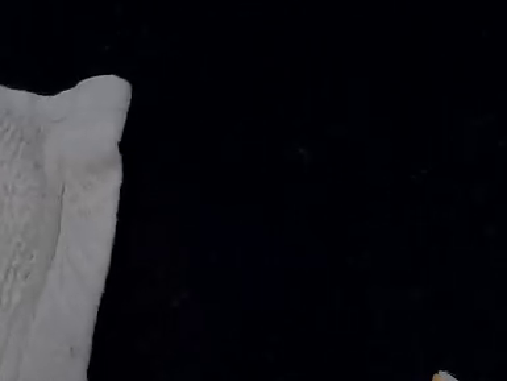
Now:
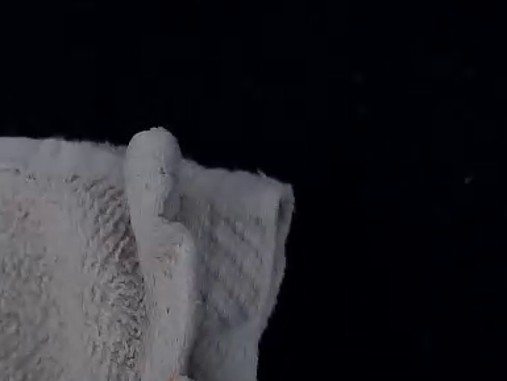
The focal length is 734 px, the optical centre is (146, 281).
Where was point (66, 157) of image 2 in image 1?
moved
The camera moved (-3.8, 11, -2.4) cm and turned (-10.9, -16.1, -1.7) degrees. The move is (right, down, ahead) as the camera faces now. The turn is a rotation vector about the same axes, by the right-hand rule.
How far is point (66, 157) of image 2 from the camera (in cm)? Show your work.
Same point in image 1: it moved, so can't triangulate
Depth by eye ~ 16.3 cm
